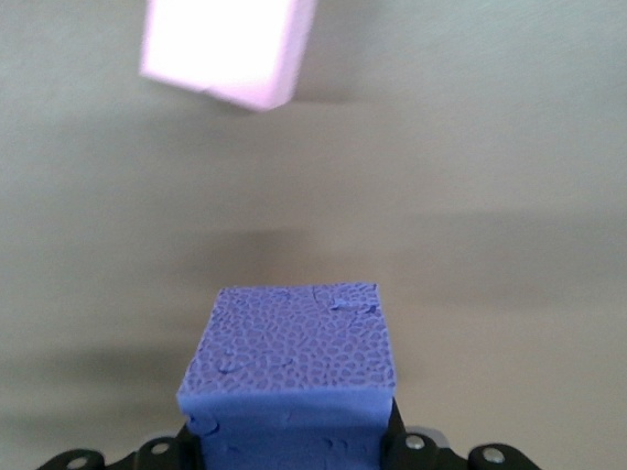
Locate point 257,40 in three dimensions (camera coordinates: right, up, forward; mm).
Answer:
(-24, 85, 187)

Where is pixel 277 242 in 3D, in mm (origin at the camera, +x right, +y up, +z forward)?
(-24, -5, 291)

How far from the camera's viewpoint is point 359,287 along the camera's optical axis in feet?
0.514

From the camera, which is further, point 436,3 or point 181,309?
point 181,309

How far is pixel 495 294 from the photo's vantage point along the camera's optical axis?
28.6 centimetres

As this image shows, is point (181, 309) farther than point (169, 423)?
No

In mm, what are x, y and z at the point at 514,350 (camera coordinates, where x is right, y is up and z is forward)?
(145, -84, 300)

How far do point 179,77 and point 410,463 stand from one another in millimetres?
181

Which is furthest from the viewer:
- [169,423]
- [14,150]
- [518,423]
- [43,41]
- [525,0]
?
[169,423]

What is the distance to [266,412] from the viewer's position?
0.372 feet

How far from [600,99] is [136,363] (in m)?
0.371

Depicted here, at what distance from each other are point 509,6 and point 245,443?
24.2 cm

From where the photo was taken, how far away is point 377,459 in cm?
12.1

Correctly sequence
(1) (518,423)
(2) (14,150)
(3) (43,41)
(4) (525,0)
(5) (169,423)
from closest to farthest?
(4) (525,0) < (3) (43,41) < (2) (14,150) < (1) (518,423) < (5) (169,423)

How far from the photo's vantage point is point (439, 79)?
0.241 m

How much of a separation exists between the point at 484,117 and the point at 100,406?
376 millimetres

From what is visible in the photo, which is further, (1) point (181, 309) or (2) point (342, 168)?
(1) point (181, 309)

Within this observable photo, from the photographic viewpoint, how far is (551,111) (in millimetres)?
239

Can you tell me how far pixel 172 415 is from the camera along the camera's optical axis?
1.179 feet

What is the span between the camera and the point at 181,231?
0.297m

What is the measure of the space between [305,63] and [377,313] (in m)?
0.165

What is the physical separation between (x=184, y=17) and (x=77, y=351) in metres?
0.283

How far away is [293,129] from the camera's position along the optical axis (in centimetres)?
26.1
